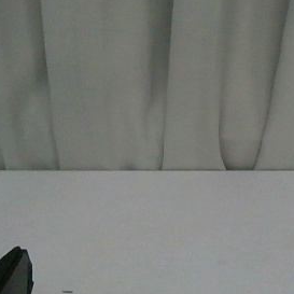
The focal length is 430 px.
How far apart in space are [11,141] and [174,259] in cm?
27.7

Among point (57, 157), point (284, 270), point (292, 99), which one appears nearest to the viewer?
point (284, 270)

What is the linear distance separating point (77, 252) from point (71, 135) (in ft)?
0.539

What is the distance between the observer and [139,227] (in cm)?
50.7

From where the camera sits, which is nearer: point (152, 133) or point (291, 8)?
point (291, 8)

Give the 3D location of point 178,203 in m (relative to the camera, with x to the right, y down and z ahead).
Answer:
(0.040, 0.073, 0.545)

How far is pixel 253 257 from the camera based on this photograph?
46.4cm

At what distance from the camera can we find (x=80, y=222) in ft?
1.693

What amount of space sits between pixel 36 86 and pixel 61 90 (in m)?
0.038

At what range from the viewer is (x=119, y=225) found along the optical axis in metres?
0.511

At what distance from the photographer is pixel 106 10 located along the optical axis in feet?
1.521

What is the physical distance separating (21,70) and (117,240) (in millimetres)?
234

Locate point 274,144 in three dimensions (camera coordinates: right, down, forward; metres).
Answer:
(0.170, -0.003, 0.572)

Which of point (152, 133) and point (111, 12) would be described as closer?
point (111, 12)

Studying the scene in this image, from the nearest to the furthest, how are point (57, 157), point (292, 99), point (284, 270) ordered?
point (284, 270) < point (292, 99) < point (57, 157)

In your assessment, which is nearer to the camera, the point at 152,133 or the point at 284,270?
the point at 284,270

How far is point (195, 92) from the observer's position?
0.516 meters

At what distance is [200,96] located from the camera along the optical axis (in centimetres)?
52.0

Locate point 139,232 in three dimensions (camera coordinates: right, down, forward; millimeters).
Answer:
(-9, 100, 502)

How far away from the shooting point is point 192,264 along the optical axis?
455 millimetres

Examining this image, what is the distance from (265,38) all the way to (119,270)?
0.308m

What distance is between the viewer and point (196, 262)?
1.503 feet

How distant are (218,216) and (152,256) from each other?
0.105m
